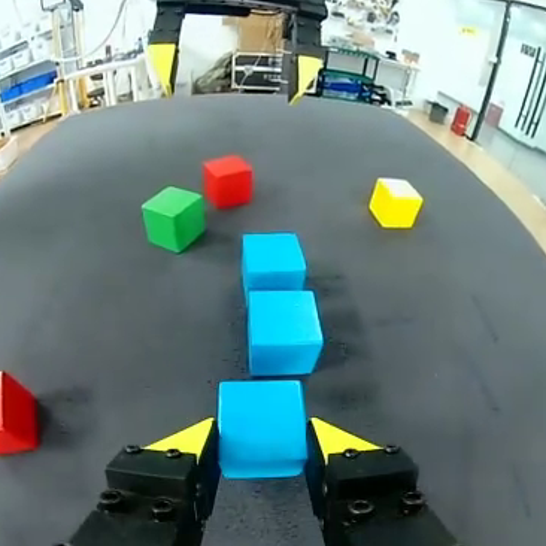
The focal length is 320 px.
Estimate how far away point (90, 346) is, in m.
0.151
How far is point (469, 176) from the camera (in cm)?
35.5
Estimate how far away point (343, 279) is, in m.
0.198
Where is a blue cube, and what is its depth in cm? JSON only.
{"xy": [261, 416], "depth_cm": 9.7}
